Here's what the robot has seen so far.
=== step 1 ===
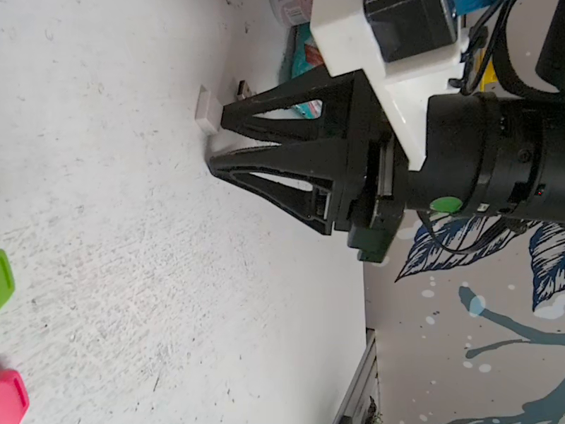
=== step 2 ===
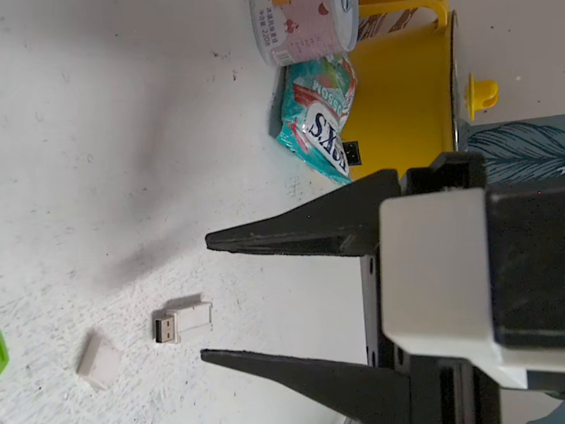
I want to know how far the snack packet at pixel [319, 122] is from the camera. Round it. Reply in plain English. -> Estimated at 43 cm.
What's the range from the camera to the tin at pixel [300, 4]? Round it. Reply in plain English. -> Roughly 37 cm from the viewpoint.
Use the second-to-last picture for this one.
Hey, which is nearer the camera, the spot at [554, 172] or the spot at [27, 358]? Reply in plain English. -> Looks like the spot at [27, 358].
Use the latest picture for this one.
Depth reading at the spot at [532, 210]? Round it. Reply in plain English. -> 11 cm or so.
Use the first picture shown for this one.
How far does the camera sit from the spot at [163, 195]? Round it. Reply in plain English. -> I'd say 24 cm.
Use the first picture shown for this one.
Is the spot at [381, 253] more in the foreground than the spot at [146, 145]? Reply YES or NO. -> NO
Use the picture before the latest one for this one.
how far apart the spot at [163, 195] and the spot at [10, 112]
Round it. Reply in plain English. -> ~10 cm
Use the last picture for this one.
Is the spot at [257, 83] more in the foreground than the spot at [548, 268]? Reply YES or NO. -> NO
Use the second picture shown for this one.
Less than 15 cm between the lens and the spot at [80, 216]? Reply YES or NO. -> NO
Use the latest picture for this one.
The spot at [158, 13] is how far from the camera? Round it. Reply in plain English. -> About 26 cm.
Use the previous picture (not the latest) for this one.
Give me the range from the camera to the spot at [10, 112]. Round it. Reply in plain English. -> 15 cm from the camera.
